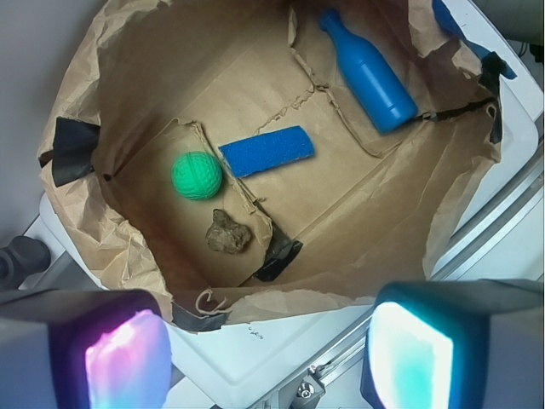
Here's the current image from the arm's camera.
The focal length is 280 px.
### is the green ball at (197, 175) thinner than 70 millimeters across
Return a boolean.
True

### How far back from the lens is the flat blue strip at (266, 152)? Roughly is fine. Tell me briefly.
The flat blue strip at (266, 152) sits about 225 millimeters away.

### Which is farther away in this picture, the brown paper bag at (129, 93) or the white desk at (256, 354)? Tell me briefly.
I'd go with the white desk.

